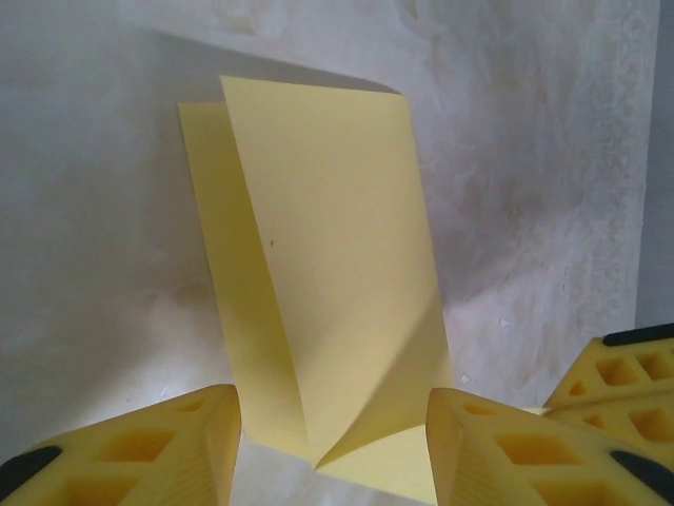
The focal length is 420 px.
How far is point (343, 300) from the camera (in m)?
0.12
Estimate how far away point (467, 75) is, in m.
0.20
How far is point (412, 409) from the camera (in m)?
0.14
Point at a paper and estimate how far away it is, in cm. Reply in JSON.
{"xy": [308, 185], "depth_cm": 11.0}
